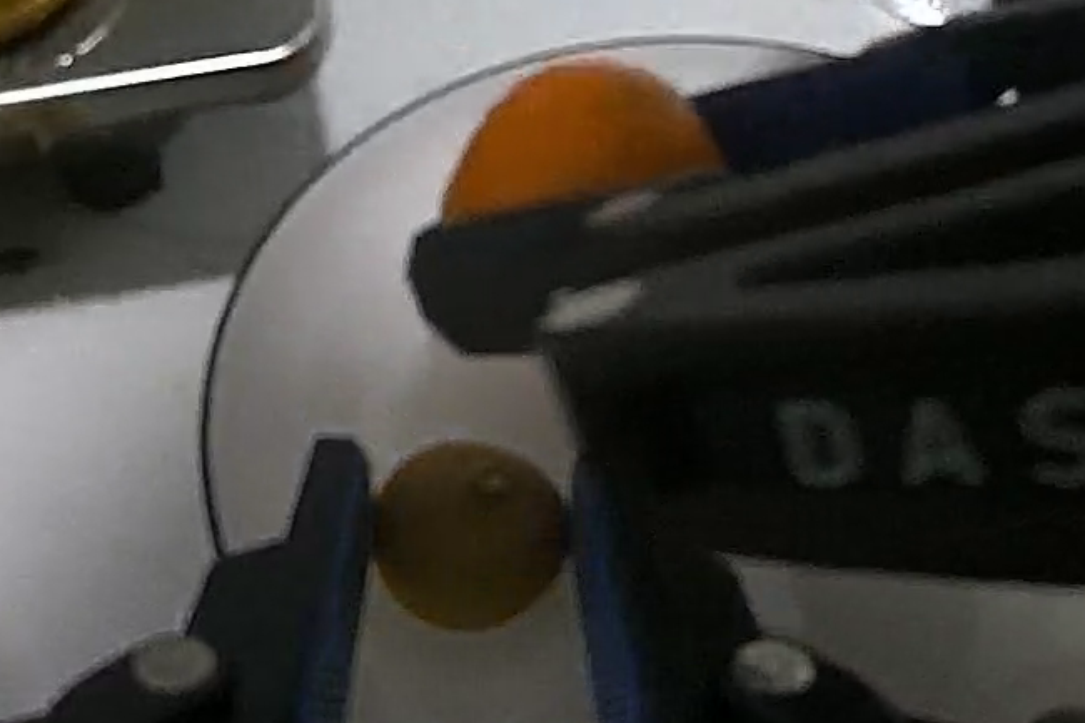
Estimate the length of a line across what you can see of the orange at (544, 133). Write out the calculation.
True span ~ 3.2 cm
Endpoints: (464, 147), (693, 110)
Span in the image = sqrt((693 - 464)**2 + (147 - 110)**2) = 232 px
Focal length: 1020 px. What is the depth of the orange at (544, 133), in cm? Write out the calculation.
Depth = focal length * true span / span in the image = 1020 * 3.2 / 232 = 14.1 cm
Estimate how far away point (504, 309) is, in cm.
12.9
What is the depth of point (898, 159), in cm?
7.6
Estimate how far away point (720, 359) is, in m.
0.060
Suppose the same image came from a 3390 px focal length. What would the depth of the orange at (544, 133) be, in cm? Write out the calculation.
Depth = focal length * true span / span in the image = 3390 * 3.2 / 232 = 46.8 cm
